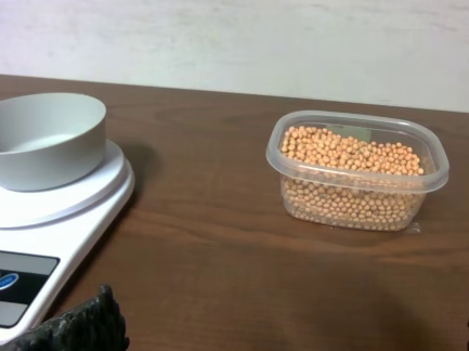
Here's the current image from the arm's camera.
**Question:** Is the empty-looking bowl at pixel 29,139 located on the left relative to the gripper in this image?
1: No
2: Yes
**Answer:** 2

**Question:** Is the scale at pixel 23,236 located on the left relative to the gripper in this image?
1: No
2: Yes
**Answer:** 2

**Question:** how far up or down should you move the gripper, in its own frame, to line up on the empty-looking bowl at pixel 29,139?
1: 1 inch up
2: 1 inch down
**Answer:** 2

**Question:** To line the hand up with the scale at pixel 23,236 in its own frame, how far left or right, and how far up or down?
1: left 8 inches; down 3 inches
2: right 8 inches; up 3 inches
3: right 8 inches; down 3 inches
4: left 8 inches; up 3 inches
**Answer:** 1

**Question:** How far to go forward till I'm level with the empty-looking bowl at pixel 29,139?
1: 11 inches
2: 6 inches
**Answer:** 1

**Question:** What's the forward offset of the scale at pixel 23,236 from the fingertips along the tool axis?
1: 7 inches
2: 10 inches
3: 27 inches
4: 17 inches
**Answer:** 1

